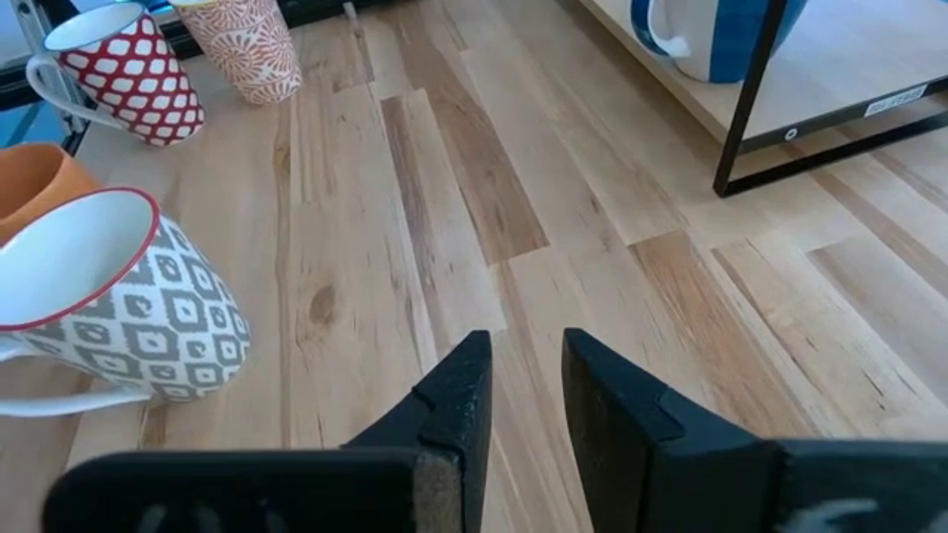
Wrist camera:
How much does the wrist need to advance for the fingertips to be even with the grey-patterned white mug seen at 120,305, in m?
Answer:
I'd say 0.096 metres.
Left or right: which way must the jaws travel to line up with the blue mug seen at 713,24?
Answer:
Going by the photo, right.
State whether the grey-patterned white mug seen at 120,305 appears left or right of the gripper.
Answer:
That's left.
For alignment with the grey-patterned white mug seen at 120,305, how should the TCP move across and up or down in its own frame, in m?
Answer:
It's 0.172 metres to the left and 0.035 metres down.
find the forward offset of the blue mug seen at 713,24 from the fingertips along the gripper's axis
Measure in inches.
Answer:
It's 8.4 inches.
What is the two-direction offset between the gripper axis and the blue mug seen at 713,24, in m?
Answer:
To center the blue mug seen at 713,24 on the tool axis, the gripper moves 0.123 metres to the right and 0.091 metres up.
